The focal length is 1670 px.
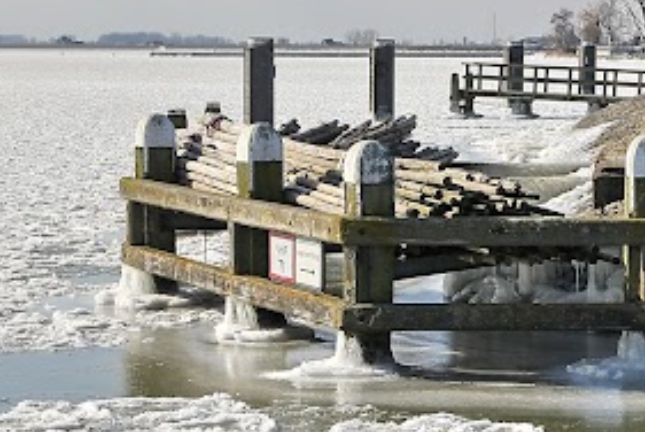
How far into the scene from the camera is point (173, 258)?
14.0m

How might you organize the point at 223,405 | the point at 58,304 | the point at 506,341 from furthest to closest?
the point at 58,304
the point at 506,341
the point at 223,405

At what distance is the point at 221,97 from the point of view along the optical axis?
71.6 m

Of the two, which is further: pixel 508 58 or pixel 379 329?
pixel 508 58

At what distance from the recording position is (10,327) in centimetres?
1337

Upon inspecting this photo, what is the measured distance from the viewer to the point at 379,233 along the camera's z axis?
10.7 m

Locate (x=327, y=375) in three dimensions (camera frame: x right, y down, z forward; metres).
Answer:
(0.03, 1.03, 10.89)

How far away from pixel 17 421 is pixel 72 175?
1921cm

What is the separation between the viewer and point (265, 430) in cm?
945

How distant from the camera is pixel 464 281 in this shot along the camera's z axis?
13863 millimetres

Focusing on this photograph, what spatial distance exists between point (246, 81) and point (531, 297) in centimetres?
1570

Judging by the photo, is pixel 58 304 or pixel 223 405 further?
pixel 58 304

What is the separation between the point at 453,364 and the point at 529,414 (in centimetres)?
163

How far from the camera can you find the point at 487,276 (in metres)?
13.8

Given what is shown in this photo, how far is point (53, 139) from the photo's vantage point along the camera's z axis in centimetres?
4057

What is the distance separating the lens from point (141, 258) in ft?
47.4

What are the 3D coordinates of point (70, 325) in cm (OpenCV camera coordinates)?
(-197, 85, 1337)

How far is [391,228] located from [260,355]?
5.79 feet

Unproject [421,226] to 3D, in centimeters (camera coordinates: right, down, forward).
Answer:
(63, 7, 1060)

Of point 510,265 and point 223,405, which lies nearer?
point 223,405

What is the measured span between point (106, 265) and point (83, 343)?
4693 mm

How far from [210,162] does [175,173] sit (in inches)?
18.3

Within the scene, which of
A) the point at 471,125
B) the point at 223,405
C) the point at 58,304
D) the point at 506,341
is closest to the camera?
the point at 223,405
